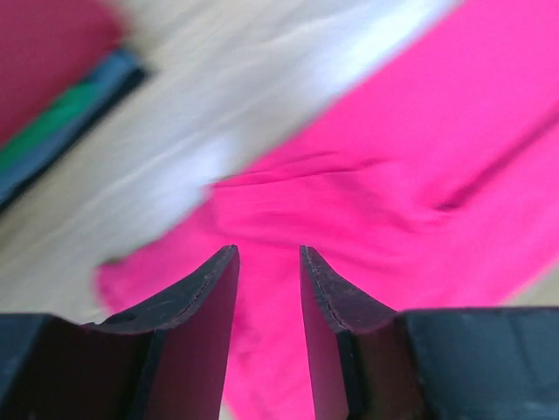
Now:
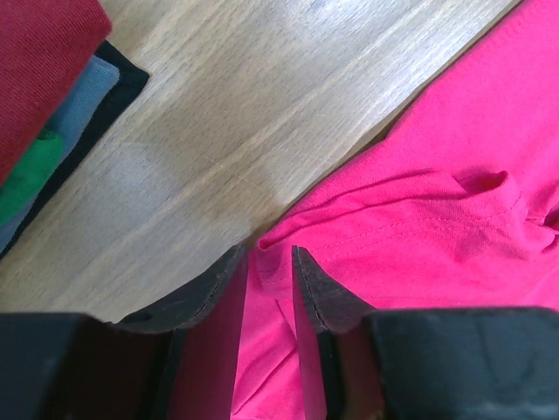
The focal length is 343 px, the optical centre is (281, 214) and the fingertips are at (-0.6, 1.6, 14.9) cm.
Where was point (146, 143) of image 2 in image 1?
[144, 117]
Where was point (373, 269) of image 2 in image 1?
[299, 227]
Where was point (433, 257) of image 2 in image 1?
[347, 224]
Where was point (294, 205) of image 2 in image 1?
[246, 170]
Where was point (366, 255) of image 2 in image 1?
[294, 217]
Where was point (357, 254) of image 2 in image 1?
[287, 214]
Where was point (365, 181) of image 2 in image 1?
[296, 156]
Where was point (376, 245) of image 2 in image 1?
[302, 208]
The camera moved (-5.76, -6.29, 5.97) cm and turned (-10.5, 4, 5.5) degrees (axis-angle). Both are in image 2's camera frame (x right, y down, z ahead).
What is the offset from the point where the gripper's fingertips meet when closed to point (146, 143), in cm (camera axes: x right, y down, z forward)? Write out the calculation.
In image 1: (144, 117)
Lens distortion: small
With the camera's turn undone = (144, 117) rotated by (10.5, -4, -5.5) degrees = (91, 57)
Parallax in y = 57 - 143 = -86 px
Pixels from centre = 57 - 214 = -157 px
Depth = (focal length * move down - pixels from centre * move ahead) / parallax = (343 * (-6.29) - (-157) * 5.97) / (-86) = (-2157.47 - (-937.29)) / (-86) = -1220.18 / (-86) = 14.2 cm
Right of the camera = (x - centre x) * depth / focal length = (146 - 281) * 14.2 / 343 = -5.6 cm
Down from the camera = (y - centre y) * depth / focal length = (143 - 214) * 14.2 / 343 = -2.9 cm
Offset = (right, down, depth) - fingertips = (-5.6, -2.9, 14.2) - (-0.6, 1.6, 14.9) = (-5.0, -4.5, -0.7) cm
Is that point where the fingertips would close? no
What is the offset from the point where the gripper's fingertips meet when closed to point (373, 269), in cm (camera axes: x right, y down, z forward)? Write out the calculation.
In image 1: (299, 227)
Lens distortion: small
With the camera's turn undone = (299, 227) rotated by (10.5, -4, -5.5) degrees = (273, 163)
Parallax in y = 163 - 269 = -106 px
Pixels from centre = 163 - 214 = -51 px
Depth = (focal length * move down - pixels from centre * move ahead) / parallax = (343 * (-6.29) - (-51) * 5.97) / (-106) = (-2157.47 - (-304.47)) / (-106) = -1853 / (-106) = 17.5 cm
Right of the camera = (x - centre x) * depth / focal length = (373 - 281) * 17.5 / 343 = 4.7 cm
Down from the camera = (y - centre y) * depth / focal length = (269 - 214) * 17.5 / 343 = 2.8 cm
Offset = (right, down, depth) - fingertips = (4.7, 2.8, 17.5) - (-0.6, 1.6, 14.9) = (5.3, 1.2, 2.6) cm
Is that point where the fingertips would close? no
